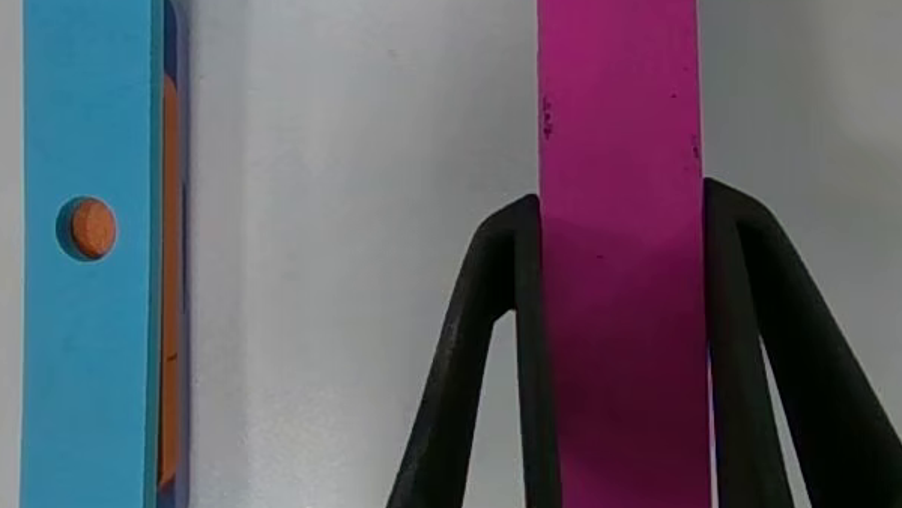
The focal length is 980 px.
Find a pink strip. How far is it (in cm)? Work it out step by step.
Location: (621, 164)
Edge pixels: (540, 207), (704, 201)
Size in the image = sqrt((704 - 540)**2 + (207 - 201)**2) = 164 px
Actual size ~ 2.0 cm
Distance from the camera = focal length * actual size / size in the image = 980 * 2.0 / 164 = 12.0 cm
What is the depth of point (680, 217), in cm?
12.0
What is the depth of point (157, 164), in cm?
14.1
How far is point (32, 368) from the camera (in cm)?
14.2
